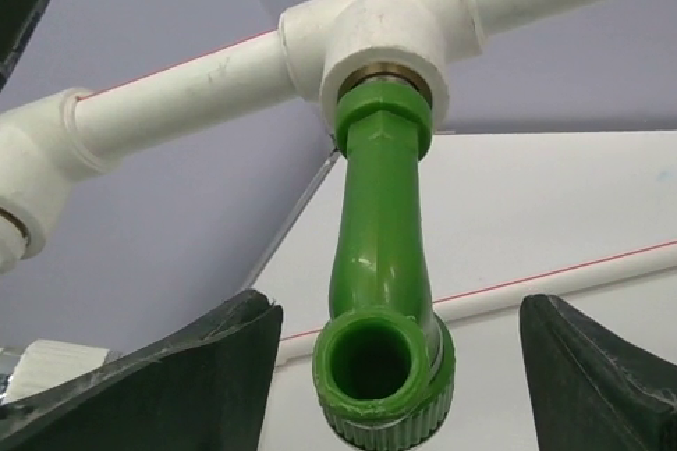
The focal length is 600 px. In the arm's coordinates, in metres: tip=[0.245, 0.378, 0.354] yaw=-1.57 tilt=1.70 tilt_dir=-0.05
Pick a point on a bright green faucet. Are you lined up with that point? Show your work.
Bright green faucet: pixel (385, 344)
Going straight down, the gripper lands at: (397, 304)
Offset right in the image ~ 0.005 m
Offset up in the image ~ -0.027 m
Image right, in the arm's axes = (cos(yaw), sin(yaw)) = (cos(-1.57), sin(-1.57)) = (0.001, -1.000)
Image up, in the arm's axes = (-sin(yaw), cos(yaw)) = (1.000, 0.001)
Move = offset right * image right + offset up * image up = 0.005 * (0.001, -1.000) + (-0.027) * (1.000, 0.001) = (-0.027, -0.005) m
Target = tip + move = (0.245, 0.378) + (-0.027, -0.005) = (0.218, 0.373) m
Length of the move = sqrt((-0.027)**2 + (-0.005)**2) = 0.027 m
Lined up (within 0.02 m)? 0.027 >= 0.02, so no
